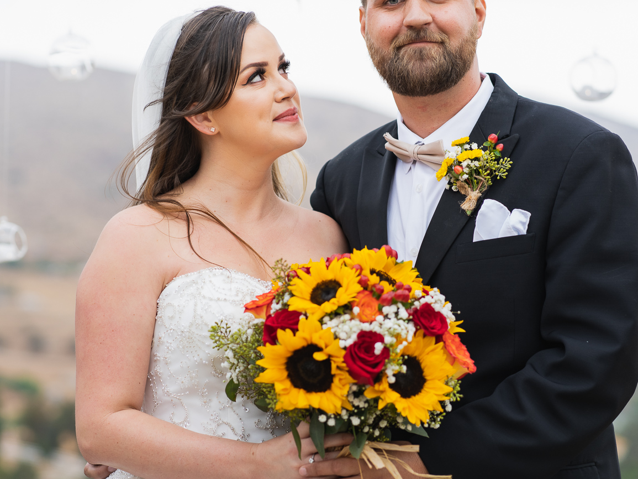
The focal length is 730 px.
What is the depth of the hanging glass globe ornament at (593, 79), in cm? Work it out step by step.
Edge pixels: (594, 52), (594, 100)
Real size ≈ 28.5 cm
Size in the image = 100 - 52 = 48 px
Depth = focal length * real size / size in the image = 730 * 28.5 / 48 = 433.4 cm
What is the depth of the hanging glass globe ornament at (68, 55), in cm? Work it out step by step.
Edge pixels: (70, 30), (70, 79)
Real size ≈ 31.7 cm
Size in the image = 79 - 30 = 49 px
Depth = focal length * real size / size in the image = 730 * 31.7 / 49 = 472.3 cm
